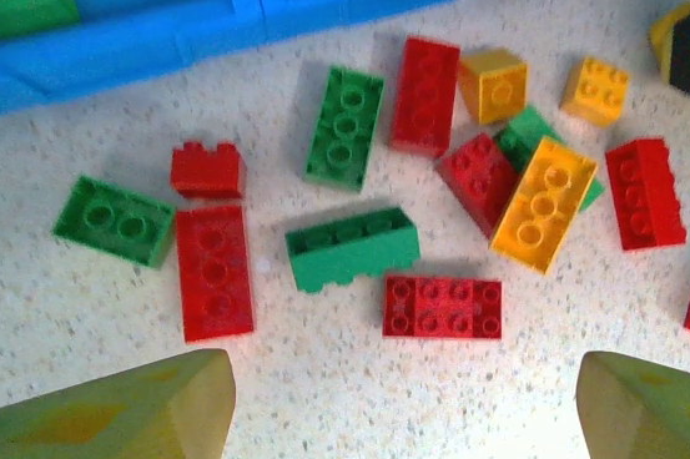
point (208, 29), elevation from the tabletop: 0.05 m
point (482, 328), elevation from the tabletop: 0.02 m
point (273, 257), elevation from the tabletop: 0.00 m
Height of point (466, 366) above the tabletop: 0.00 m
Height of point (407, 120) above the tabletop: 0.02 m
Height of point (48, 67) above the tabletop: 0.05 m
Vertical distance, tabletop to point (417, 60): 0.02 m
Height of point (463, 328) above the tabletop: 0.02 m
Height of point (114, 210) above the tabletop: 0.02 m
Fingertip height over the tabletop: 0.17 m
